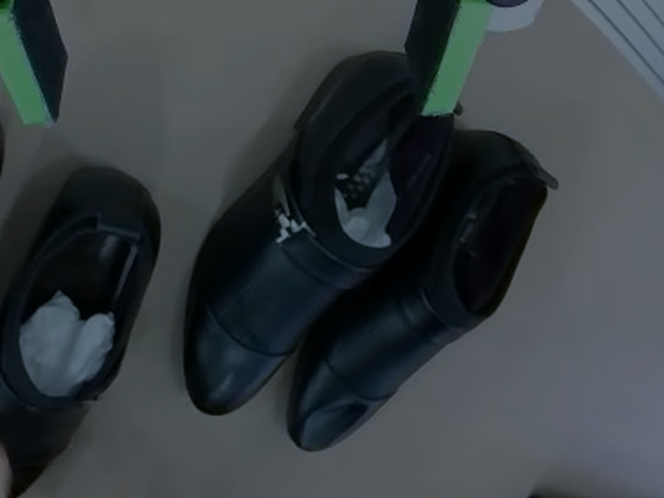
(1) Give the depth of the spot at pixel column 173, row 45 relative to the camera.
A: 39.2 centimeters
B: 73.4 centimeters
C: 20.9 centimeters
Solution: A
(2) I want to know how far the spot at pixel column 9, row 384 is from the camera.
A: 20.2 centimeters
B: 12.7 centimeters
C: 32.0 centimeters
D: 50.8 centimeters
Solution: C
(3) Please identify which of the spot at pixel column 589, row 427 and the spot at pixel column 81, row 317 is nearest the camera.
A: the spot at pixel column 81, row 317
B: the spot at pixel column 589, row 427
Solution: A
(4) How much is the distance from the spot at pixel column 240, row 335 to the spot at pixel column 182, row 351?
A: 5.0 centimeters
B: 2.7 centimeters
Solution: A
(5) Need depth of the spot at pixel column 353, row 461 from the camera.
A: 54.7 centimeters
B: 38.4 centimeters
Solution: A
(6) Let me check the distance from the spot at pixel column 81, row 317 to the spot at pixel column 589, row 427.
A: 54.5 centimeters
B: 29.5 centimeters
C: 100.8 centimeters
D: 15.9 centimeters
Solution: A
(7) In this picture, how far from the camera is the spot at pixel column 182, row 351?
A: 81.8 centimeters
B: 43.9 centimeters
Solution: B
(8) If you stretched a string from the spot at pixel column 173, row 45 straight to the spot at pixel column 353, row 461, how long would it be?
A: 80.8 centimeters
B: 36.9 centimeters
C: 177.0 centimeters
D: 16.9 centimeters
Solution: B
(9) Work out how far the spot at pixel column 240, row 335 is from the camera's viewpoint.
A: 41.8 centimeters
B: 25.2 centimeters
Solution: A
